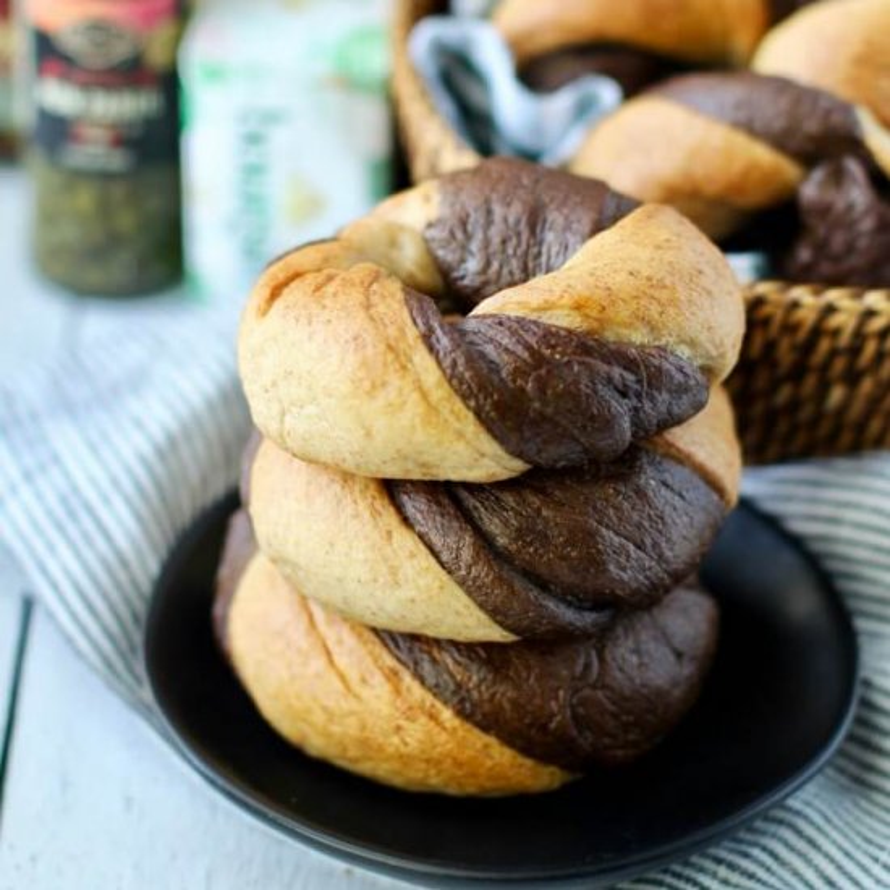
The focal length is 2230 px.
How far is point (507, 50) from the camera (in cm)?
63.6
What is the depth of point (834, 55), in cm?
57.3
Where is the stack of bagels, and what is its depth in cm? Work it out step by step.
Location: (481, 484)
Opposite edges: (413, 785), (554, 173)
Span in the image = √((554 − 413)² + (785 − 173)²) = 628 px
Physical span ≈ 12.7 cm
Depth = focal length × physical span / span in the image = 2230 × 12.7 / 628 = 45.1 cm
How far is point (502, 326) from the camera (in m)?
0.43
